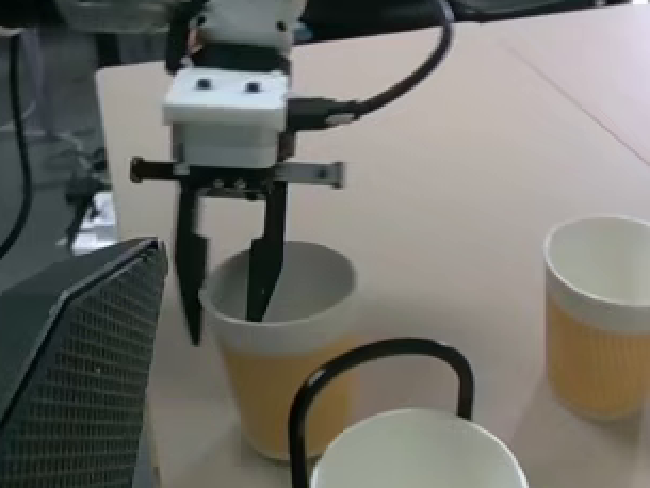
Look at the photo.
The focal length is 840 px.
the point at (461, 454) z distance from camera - 293 mm.
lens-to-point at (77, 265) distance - 92 mm.
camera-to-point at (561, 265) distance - 433 mm.
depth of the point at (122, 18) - 407 mm.
